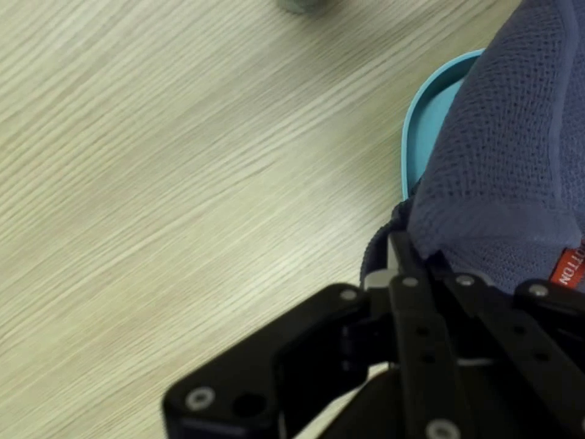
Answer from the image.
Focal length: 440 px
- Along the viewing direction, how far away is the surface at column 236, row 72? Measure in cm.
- Looks like 34.5 cm.
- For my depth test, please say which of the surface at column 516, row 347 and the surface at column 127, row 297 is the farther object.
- The surface at column 127, row 297 is the farther one.
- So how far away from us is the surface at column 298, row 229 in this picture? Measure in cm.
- Close to 37.7 cm.
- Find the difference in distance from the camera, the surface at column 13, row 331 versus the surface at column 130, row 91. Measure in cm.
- Just about 7.3 cm.
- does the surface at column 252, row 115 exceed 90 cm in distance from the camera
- No.
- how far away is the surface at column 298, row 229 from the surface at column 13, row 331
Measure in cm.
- It comes to 27.8 cm.
